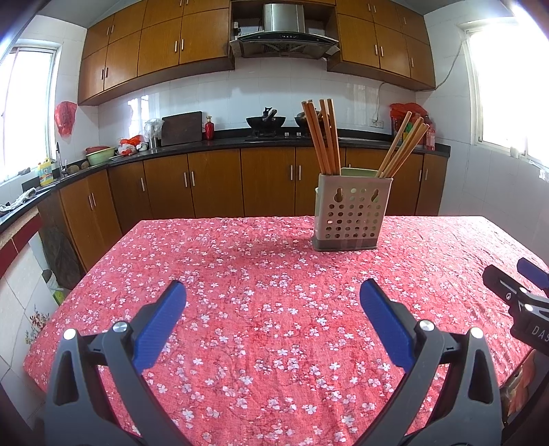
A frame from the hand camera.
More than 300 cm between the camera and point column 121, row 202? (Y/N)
N.
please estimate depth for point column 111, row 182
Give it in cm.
136.2 cm.
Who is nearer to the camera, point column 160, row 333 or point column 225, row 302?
Point column 160, row 333.
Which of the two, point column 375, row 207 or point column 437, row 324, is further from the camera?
Point column 375, row 207.
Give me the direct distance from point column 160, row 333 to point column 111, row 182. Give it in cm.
188.3 cm.
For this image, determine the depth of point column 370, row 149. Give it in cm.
142.5 cm.
